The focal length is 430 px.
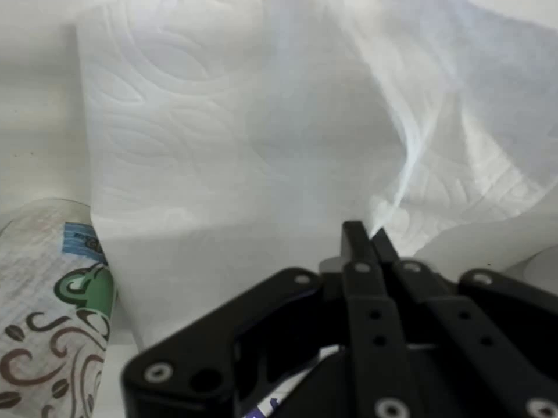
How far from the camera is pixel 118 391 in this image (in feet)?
0.261

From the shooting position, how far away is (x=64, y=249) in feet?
0.638

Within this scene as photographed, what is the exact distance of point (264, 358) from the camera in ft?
0.375

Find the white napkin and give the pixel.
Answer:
[222, 151]

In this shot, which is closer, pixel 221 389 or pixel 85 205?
pixel 221 389

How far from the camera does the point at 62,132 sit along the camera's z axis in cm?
19.5

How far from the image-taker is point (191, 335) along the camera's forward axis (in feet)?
0.322

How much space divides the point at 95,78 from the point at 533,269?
0.253m

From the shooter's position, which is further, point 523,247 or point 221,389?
point 523,247

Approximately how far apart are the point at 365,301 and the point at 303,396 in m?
0.030

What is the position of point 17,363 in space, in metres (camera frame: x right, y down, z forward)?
(-0.090, 0.053, 0.147)

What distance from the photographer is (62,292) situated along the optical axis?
17.8 cm

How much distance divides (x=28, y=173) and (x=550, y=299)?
0.725ft

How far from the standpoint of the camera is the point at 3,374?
142 mm

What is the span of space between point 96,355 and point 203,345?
0.364 feet

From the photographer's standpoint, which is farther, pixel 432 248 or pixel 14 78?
pixel 432 248

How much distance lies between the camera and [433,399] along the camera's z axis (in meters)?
0.080

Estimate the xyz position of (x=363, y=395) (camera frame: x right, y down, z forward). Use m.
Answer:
(0.014, 0.031, 0.070)
